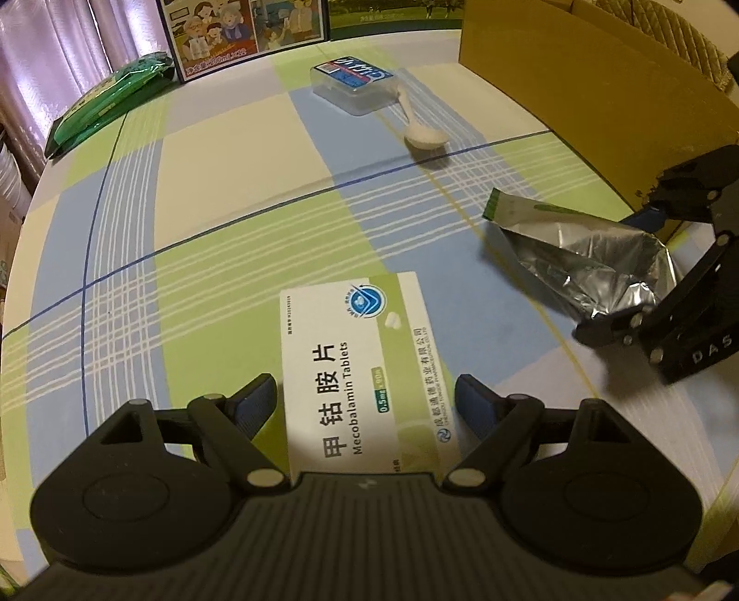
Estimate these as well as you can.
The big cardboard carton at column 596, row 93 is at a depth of 8.3 in.
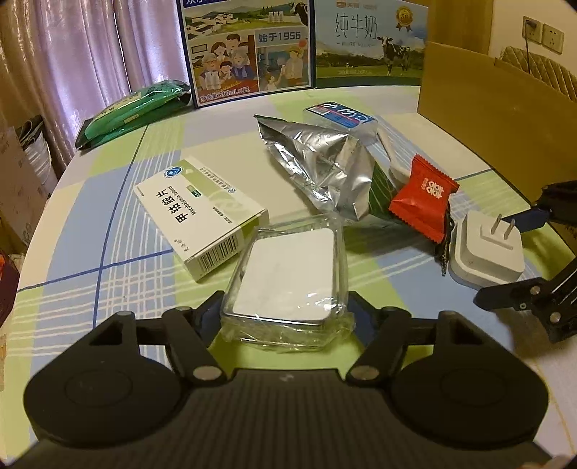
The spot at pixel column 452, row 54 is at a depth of 10.1 in.
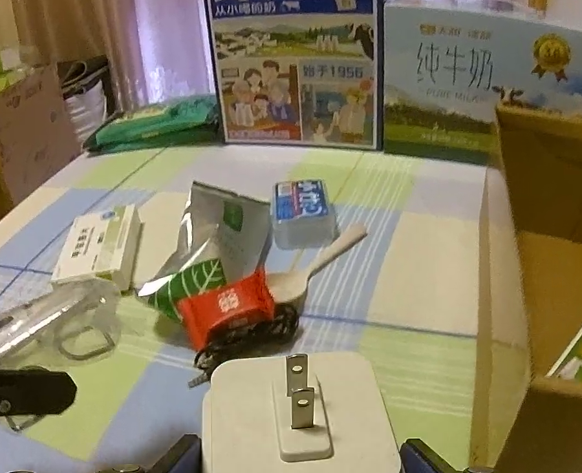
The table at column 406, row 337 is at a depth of 13.7 in.
